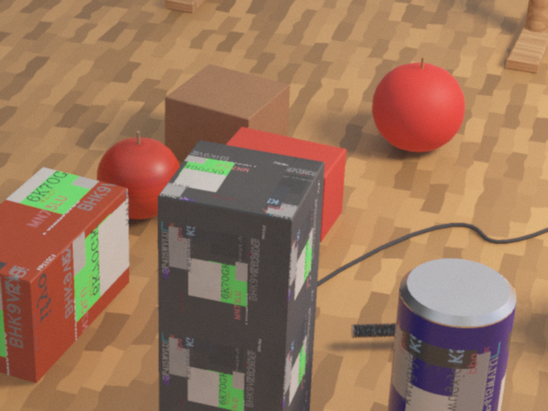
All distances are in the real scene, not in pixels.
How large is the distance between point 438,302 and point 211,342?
0.429ft

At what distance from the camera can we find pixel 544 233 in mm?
1100

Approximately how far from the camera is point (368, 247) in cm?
107.6

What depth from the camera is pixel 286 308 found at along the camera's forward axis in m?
0.74

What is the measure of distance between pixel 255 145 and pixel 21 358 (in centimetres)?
26.5

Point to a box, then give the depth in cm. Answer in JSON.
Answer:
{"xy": [57, 265], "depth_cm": 91.2}

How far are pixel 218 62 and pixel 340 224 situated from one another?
0.977 ft

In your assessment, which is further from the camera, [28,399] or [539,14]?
[539,14]

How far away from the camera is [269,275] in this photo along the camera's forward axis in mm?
733

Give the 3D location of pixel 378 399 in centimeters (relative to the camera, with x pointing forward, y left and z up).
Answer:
(92.2, -6.6, -12.3)

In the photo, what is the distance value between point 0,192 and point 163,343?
39.2 cm

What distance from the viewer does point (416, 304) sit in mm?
802

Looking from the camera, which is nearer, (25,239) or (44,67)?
(25,239)

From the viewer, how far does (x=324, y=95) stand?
1291mm

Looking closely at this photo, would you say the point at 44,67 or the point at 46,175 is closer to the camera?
the point at 46,175

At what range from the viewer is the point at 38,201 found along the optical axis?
3.164ft

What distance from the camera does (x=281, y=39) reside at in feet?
4.56

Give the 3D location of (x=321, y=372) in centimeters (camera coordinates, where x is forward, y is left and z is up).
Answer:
(94.3, -3.1, -10.9)
